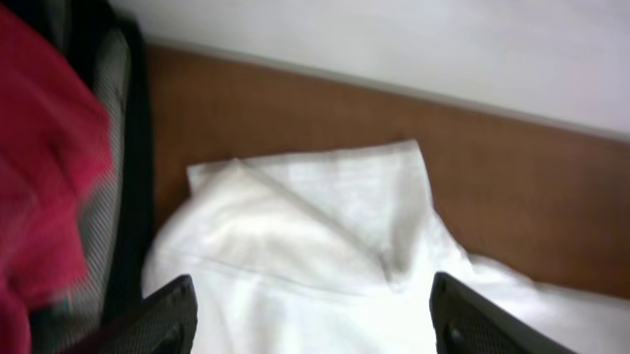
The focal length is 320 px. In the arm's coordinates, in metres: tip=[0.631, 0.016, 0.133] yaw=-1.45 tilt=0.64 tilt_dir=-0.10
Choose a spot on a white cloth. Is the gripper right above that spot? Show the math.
White cloth: pixel (307, 237)
Going straight down, the gripper lands at: (282, 256)
Error right in the picture ≈ 0.018 m
Error up in the picture ≈ 0.013 m
Picture right, in the arm's axes = (cos(yaw), sin(yaw)) = (cos(-1.45), sin(-1.45)) = (0.121, -0.993)
Picture up, in the arm's axes = (-sin(yaw), cos(yaw)) = (0.993, 0.121)
Move = error right × picture right + error up × picture up = 0.018 × (0.121, -0.993) + 0.013 × (0.993, 0.121) = (0.015, -0.016) m
Target = tip + move = (0.631, 0.016) + (0.015, -0.016) = (0.646, 0.000) m
Length of the move = √(0.015² + (-0.016)²) = 0.022 m
Lined up (within 0.02 m)? 0.022 ≥ 0.02, so no
